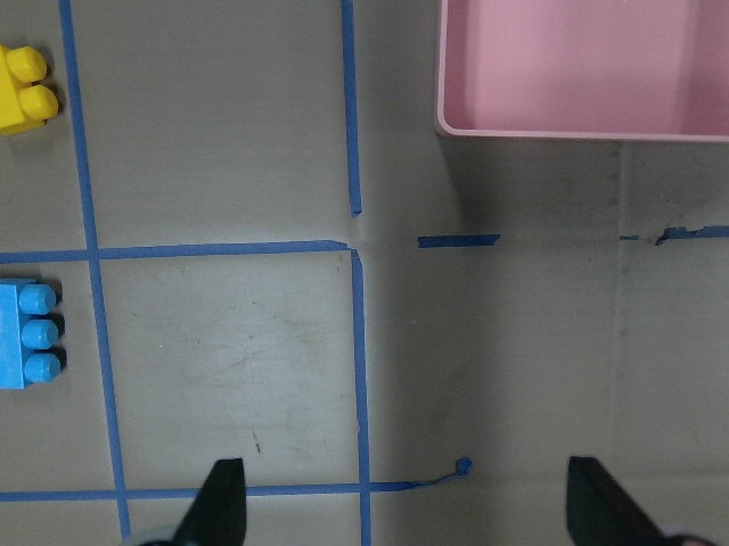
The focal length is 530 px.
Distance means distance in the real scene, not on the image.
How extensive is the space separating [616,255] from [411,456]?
27.2 cm

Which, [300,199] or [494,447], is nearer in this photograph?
[300,199]

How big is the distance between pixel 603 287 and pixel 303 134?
0.307 meters

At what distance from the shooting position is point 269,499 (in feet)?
1.716

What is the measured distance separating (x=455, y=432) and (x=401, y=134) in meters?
0.287

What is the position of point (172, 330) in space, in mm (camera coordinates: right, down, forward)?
(-185, 55, 496)

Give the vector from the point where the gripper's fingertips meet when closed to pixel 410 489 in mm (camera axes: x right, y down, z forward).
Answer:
(29, 157, 360)

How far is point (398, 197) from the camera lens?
476 millimetres

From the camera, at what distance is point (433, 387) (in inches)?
19.84

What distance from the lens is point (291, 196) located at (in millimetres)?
476

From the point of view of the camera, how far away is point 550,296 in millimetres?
490

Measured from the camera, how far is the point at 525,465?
516 mm

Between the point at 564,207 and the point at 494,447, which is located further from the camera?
the point at 494,447

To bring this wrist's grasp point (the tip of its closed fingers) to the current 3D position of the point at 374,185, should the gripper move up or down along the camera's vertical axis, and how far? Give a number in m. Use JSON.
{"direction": "up", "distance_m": 0.136}

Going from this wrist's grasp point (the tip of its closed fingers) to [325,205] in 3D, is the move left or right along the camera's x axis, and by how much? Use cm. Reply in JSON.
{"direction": "left", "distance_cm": 5.2}

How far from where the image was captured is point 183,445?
0.514 meters

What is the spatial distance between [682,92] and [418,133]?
0.232 m

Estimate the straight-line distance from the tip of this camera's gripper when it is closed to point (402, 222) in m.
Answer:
0.336

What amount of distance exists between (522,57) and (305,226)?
0.240 metres

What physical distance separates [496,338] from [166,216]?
324mm

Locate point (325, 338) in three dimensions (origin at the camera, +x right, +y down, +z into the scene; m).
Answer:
(-0.042, 0.063, 0.497)

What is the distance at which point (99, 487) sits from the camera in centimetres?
52.2

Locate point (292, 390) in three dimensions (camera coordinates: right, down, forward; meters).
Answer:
(-0.074, 0.114, 0.505)

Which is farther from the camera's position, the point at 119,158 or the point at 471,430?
the point at 471,430

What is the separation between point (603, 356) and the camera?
499 millimetres
